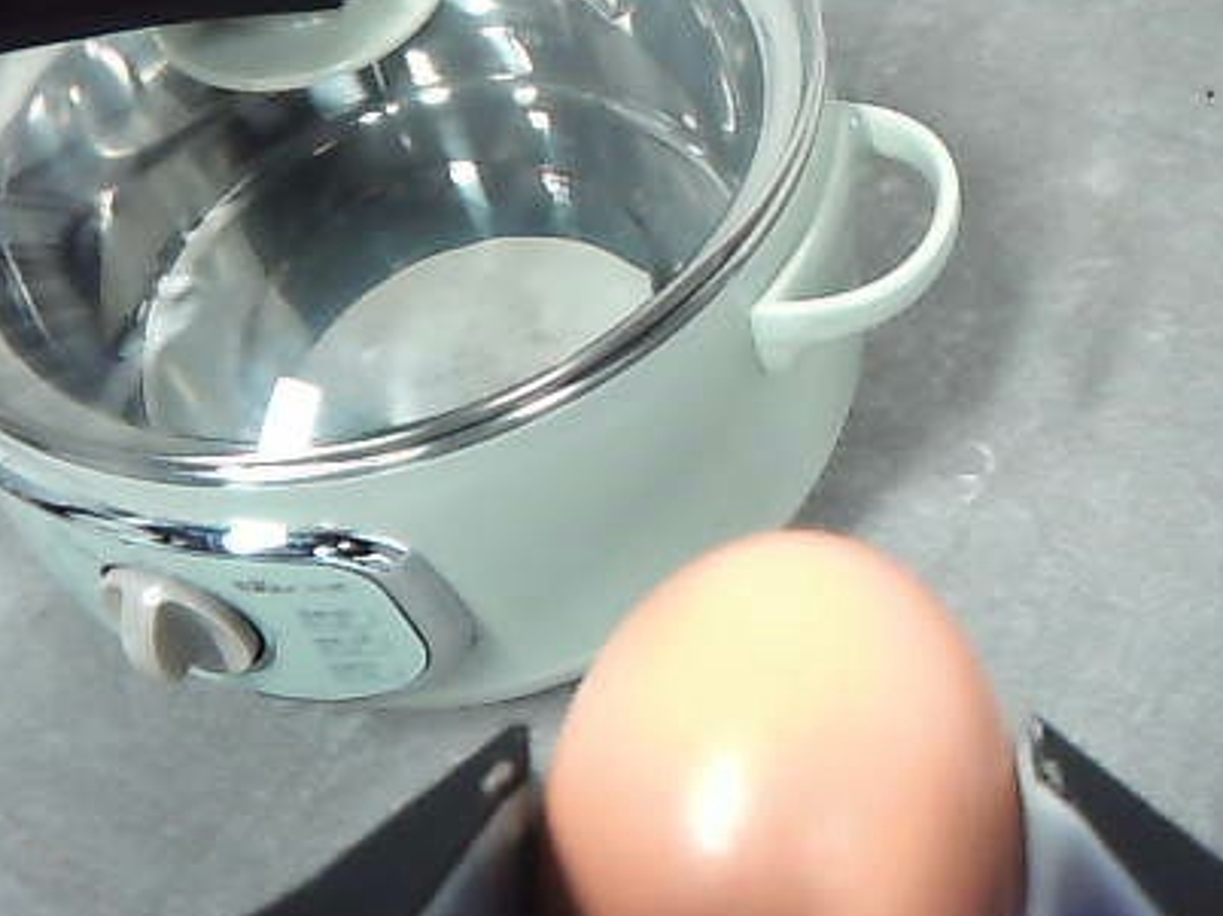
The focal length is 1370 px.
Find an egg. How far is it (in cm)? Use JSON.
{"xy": [783, 811], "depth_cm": 10.4}
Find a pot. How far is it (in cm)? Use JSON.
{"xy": [363, 375], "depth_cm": 44.7}
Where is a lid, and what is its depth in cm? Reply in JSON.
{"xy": [165, 272], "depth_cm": 43.4}
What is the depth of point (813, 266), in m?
0.330
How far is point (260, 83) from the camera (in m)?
0.313
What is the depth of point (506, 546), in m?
0.316
